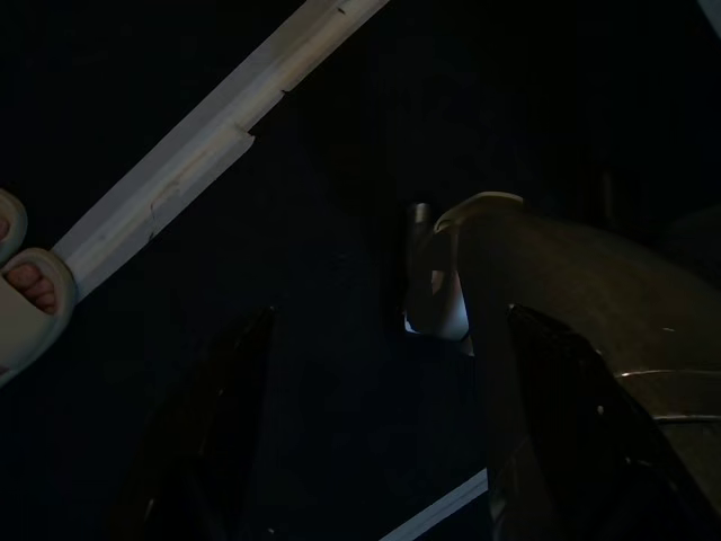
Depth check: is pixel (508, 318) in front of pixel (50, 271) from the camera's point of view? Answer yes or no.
yes
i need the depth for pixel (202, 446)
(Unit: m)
0.067 m
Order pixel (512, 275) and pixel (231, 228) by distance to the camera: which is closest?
pixel (512, 275)
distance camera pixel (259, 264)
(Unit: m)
0.576 m
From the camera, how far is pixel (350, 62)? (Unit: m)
0.557 m
